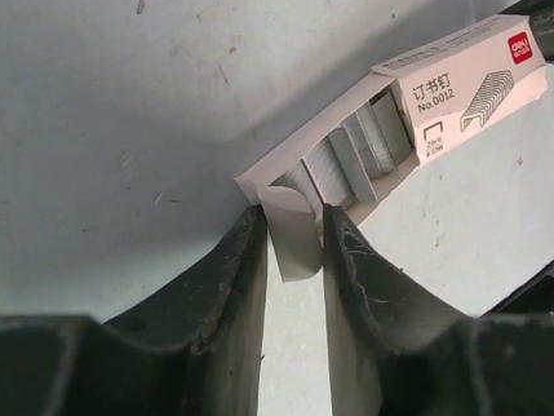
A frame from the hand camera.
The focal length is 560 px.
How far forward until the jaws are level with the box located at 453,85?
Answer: 0.036 meters.
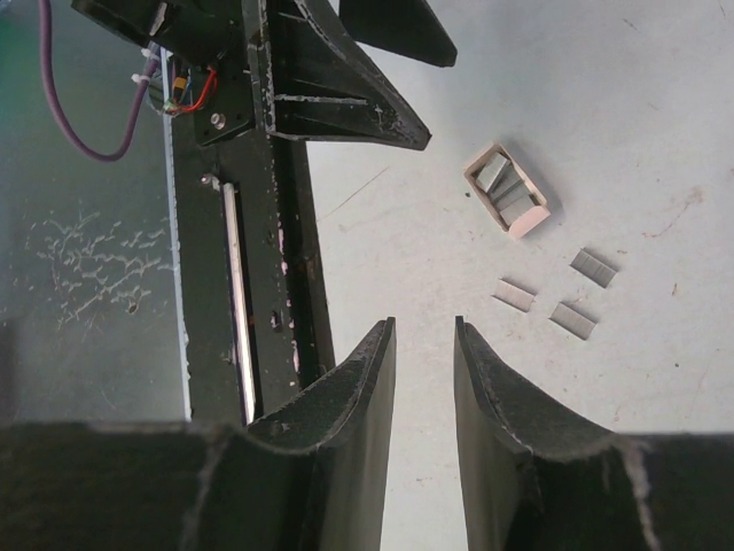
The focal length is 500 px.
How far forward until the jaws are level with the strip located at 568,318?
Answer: 0.095 meters.
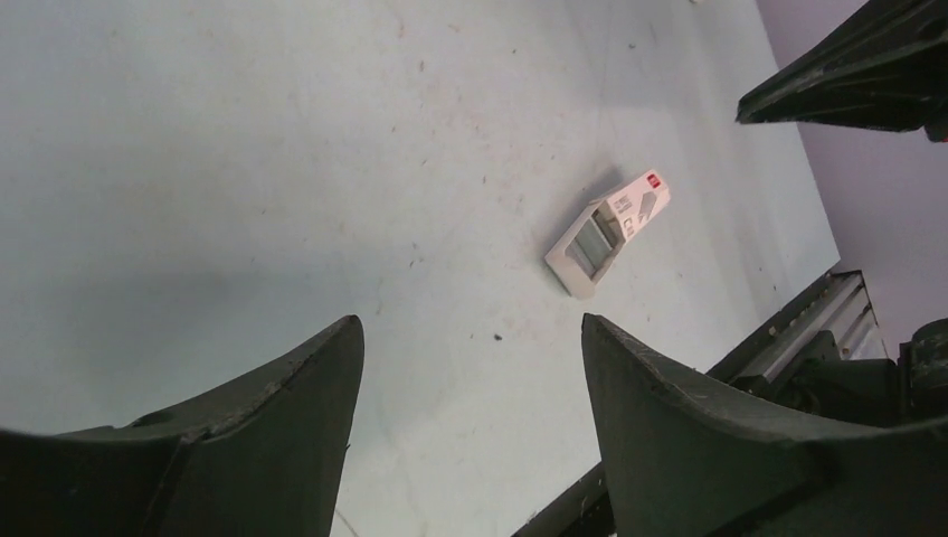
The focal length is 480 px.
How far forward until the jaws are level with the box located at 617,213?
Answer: 0.121 meters.
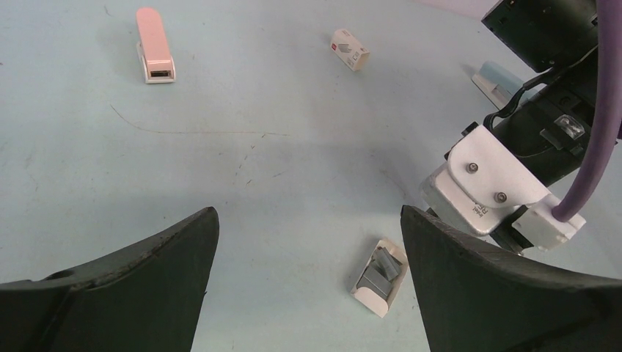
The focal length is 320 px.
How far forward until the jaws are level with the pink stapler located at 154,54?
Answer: 0.193 meters.
